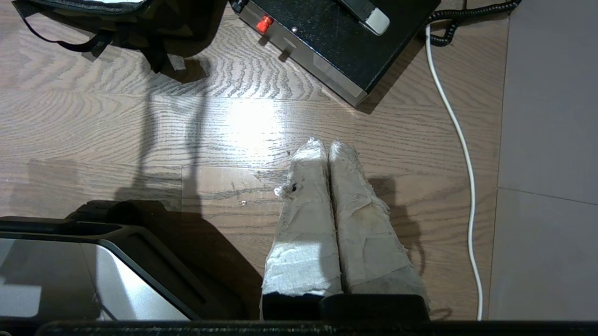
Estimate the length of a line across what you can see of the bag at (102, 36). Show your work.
Physical span ≈ 33.2 cm
Endpoints: (37, 36), (213, 36)
Span in the image = 213 - 37 = 176 px
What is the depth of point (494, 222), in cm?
58.4
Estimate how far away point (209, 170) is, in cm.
57.7
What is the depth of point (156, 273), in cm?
37.4
